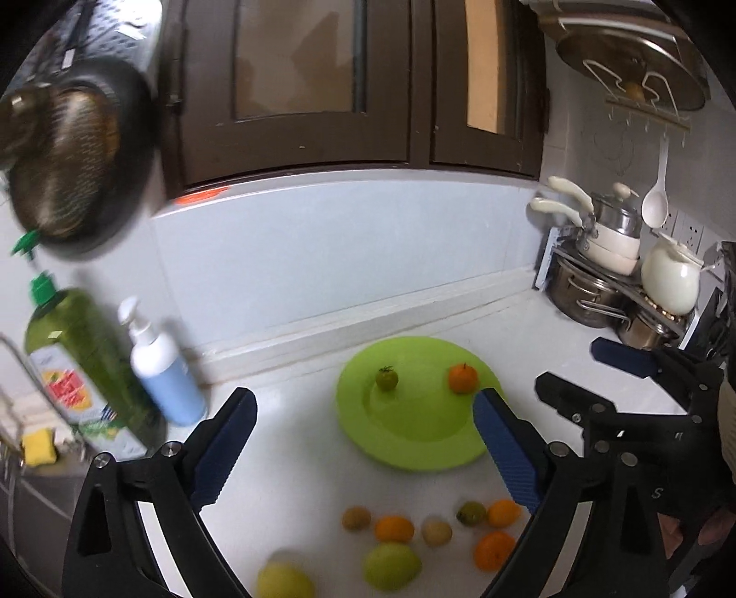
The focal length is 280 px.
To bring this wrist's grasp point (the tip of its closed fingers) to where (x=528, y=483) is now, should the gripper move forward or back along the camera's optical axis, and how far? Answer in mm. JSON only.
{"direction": "back", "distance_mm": 69}

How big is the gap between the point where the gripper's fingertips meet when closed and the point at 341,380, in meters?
0.241

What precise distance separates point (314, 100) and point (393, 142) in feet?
0.461

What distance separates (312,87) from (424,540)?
0.561 m

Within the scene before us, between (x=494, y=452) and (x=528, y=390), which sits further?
(x=528, y=390)

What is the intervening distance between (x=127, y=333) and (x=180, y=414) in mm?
118

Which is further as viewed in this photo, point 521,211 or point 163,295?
point 521,211

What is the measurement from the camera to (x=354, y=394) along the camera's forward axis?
1.151 feet

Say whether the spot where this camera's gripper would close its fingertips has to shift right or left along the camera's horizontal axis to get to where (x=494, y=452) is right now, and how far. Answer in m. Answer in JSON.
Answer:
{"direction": "right", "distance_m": 0.048}

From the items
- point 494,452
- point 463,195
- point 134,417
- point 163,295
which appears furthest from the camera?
point 463,195

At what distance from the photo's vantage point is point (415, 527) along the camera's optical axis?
0.222 metres

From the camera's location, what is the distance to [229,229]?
0.293m

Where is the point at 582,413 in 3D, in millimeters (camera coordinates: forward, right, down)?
(103, 107, 50)

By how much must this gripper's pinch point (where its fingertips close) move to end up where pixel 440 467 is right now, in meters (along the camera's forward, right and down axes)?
(0.132, 0.080, 0.130)

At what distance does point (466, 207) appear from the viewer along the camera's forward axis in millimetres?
424

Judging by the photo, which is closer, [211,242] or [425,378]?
[211,242]

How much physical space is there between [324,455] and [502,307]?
46.2cm

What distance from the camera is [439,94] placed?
0.355m

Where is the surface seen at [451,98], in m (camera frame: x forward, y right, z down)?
(0.367, 0.149, -0.370)

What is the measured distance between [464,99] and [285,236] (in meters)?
0.399

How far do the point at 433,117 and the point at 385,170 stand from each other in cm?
14.4

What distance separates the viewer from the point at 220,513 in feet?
0.716

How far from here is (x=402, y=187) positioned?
358 millimetres

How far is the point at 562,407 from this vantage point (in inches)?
4.66

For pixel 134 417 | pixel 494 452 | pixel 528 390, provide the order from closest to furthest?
pixel 494 452 < pixel 134 417 < pixel 528 390

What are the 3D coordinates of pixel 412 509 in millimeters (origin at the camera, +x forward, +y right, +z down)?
(239, 49, 203)

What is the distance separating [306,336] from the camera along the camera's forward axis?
40.5 centimetres
